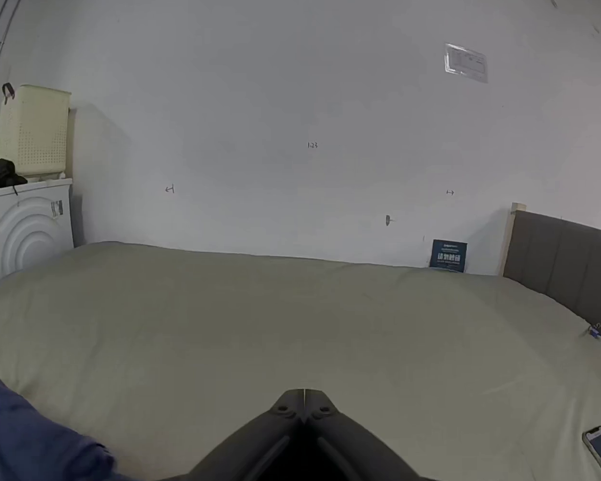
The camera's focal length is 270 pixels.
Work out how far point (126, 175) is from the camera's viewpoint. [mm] 1171 millimetres
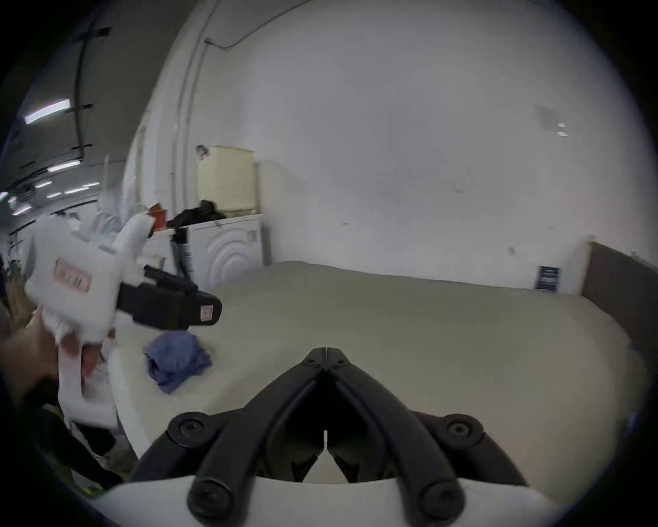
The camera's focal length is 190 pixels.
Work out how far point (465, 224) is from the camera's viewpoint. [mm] 640 millimetres
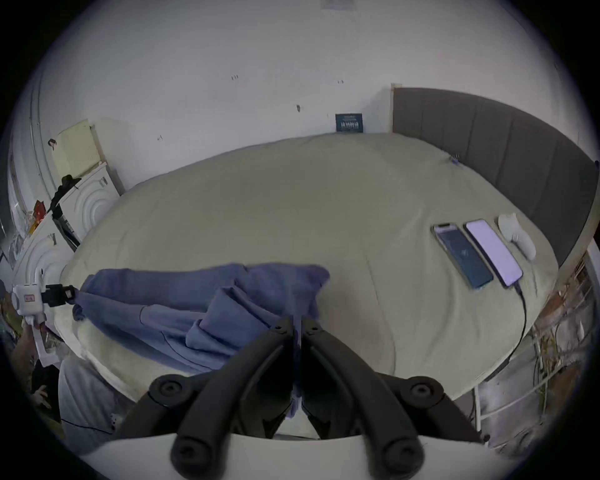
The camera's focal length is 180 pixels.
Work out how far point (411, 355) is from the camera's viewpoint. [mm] 146 millimetres
